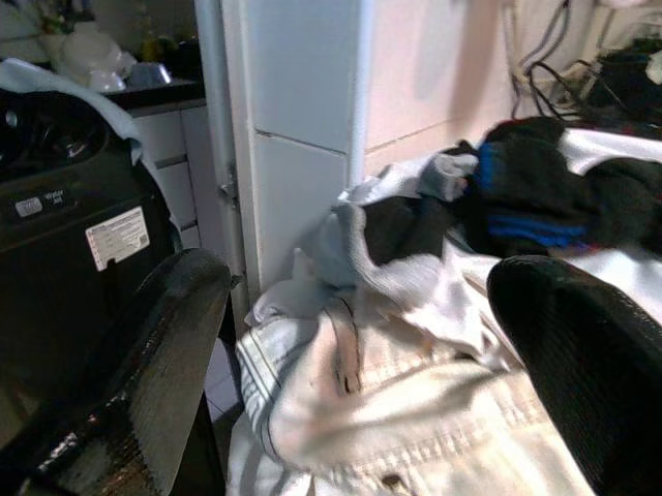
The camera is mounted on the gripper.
**To set a cup down right next to the small label located at (x=28, y=207), which side of the image should it go on, right or left?**
left

**Mirror this picture across its vertical midline: is the white sticker located at (x=117, y=238) now left or right of centre?**
right

**When the white sticker located at (x=117, y=238) is dragged toward the photo's centre, which side of it trails, right or left?**
left

**Say someone nudges the small label located at (x=28, y=207) straight toward the middle of the picture. Would it slide left or right?**
right

